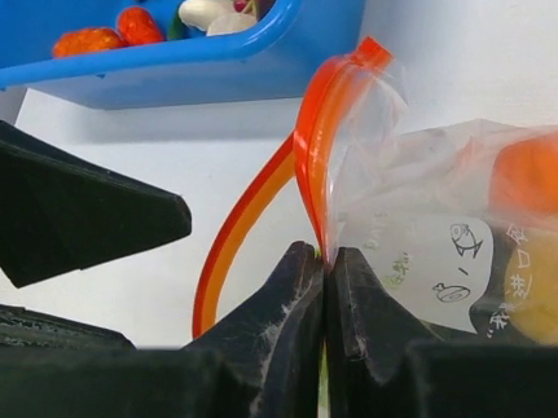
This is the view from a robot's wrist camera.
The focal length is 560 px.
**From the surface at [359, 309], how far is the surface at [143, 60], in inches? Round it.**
Around 13 in.

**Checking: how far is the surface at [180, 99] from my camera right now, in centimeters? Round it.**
The surface at [180, 99] sits about 53 cm away.

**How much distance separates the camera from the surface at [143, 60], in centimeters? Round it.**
Close to 40 cm.

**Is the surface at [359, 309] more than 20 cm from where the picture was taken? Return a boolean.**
false

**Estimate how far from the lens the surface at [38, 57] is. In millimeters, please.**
Close to 589 mm.

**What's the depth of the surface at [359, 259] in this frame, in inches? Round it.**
Approximately 5 in.

